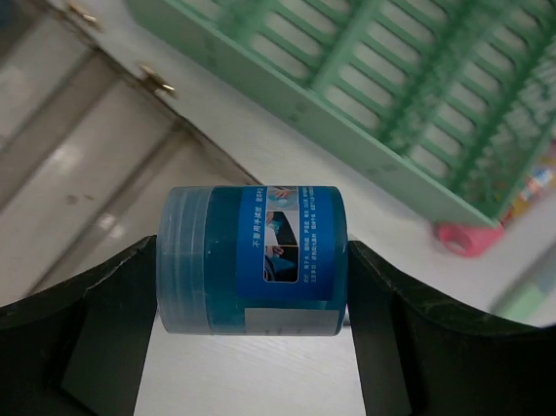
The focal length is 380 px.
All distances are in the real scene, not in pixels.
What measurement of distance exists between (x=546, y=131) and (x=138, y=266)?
29.8cm

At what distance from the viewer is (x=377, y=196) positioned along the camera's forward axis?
355 millimetres

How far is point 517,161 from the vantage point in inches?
11.45

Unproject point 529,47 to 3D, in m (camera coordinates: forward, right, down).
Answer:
(0.360, 0.235, -0.151)

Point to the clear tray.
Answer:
[50, 163]

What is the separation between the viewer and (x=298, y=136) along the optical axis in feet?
1.134

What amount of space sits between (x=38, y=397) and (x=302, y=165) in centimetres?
29.4

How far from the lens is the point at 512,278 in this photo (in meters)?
0.370

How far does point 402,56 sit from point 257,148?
0.159 m

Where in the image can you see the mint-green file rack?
(403, 85)

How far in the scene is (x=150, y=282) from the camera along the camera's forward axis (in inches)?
5.23

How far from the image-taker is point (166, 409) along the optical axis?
335mm

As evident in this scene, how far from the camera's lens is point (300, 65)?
13.58 inches

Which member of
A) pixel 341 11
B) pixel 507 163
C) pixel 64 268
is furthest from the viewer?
pixel 341 11

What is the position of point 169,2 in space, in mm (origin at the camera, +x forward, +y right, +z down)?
(246, -71, -135)

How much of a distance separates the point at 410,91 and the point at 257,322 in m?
0.292

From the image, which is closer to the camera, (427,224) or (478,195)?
(478,195)

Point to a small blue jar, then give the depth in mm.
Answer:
(253,258), 127 mm

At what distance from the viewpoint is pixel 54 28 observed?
320 mm

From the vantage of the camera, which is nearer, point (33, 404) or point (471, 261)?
point (33, 404)
